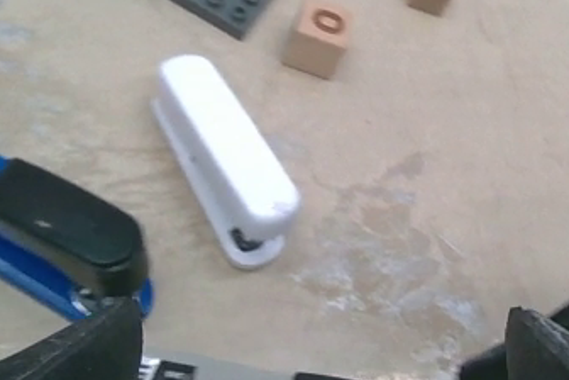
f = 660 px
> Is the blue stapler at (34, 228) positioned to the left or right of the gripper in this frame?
To grasp the blue stapler at (34, 228), the jaws have to slide left.
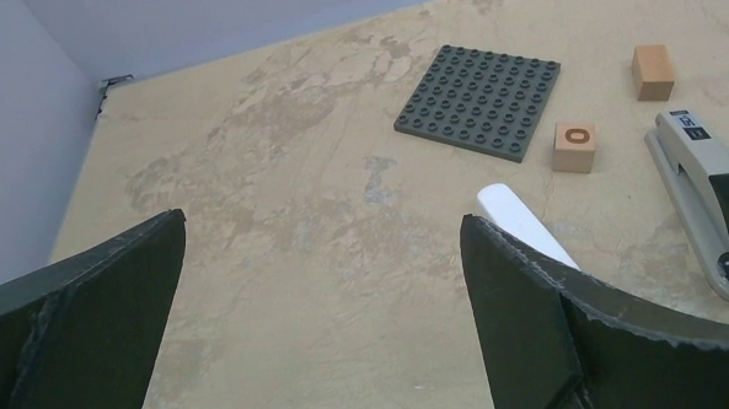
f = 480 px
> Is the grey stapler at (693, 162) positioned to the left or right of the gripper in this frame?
To grasp the grey stapler at (693, 162), the jaws have to slide right.
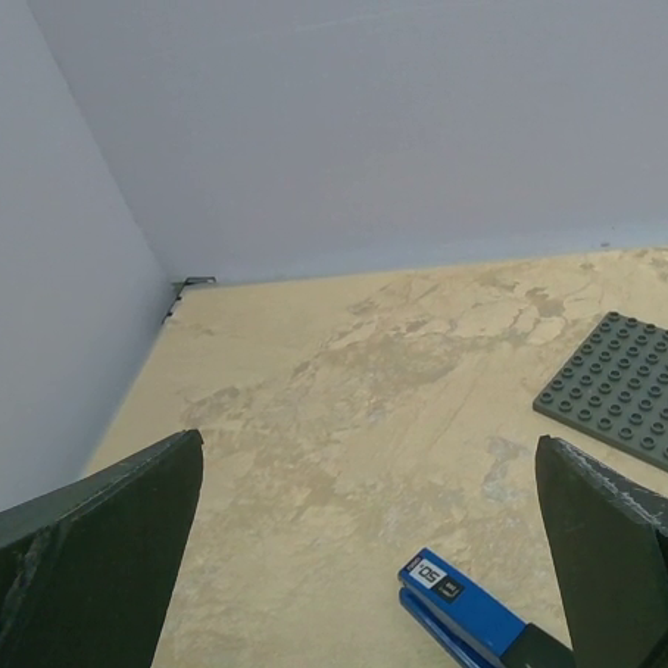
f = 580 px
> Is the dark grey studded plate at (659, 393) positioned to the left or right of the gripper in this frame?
To grasp the dark grey studded plate at (659, 393), the jaws have to slide right.
